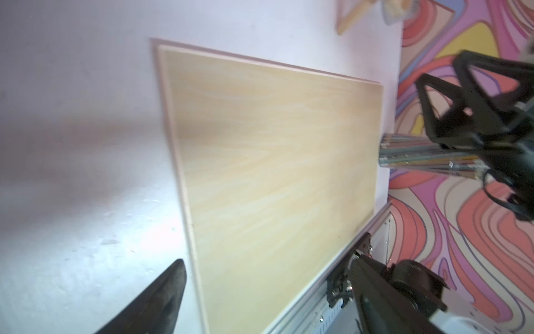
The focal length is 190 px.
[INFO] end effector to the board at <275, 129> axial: 14 centimeters
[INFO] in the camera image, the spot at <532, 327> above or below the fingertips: below
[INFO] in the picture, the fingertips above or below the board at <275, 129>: below
